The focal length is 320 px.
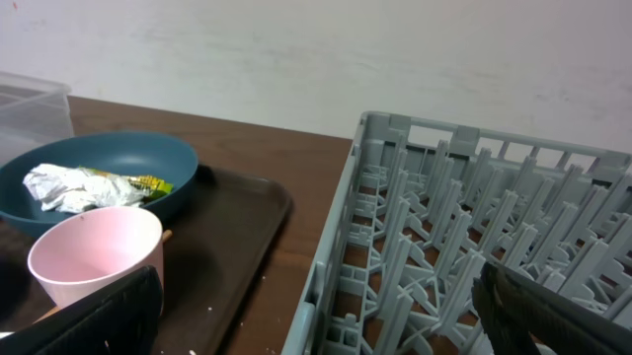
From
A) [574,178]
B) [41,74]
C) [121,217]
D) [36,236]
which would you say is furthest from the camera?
[41,74]

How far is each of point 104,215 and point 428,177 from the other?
0.391 m

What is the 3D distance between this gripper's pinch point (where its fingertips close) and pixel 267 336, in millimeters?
193

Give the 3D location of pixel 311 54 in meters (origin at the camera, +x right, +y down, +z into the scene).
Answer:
(-0.003, -0.211, 0.556)

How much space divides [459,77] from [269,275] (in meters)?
0.447

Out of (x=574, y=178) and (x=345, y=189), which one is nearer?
(x=345, y=189)

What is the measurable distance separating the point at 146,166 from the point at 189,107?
24.5 cm

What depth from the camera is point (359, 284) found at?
29.4 centimetres

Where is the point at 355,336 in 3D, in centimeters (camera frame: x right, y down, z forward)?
(3.3, 12.6, 24.9)

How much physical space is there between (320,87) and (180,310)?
43.4 cm

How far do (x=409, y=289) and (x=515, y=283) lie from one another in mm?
228

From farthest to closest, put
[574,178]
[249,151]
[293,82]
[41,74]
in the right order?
[41,74]
[293,82]
[249,151]
[574,178]

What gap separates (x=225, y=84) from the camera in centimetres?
60.9

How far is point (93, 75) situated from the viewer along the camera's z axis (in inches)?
25.54

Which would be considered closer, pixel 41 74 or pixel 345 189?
pixel 345 189

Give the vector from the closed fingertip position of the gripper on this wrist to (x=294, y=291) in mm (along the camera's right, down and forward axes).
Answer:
(-17, 73, 205)

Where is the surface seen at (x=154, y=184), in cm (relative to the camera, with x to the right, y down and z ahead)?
(-19.3, 1.1, 38.8)

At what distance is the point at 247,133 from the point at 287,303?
0.380m

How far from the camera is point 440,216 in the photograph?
355 millimetres

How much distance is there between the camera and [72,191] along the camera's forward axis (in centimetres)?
34.6

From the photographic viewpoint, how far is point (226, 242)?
34.5 cm

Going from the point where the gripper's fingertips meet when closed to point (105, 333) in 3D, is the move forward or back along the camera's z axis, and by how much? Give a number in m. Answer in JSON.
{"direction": "back", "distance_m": 0.027}

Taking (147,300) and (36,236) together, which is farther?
(36,236)

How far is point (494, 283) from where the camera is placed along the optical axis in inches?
3.32

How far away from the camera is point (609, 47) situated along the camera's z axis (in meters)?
0.477

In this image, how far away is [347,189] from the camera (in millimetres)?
275

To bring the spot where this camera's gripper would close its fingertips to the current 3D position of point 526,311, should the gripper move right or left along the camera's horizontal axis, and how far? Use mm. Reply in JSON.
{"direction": "right", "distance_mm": 48}
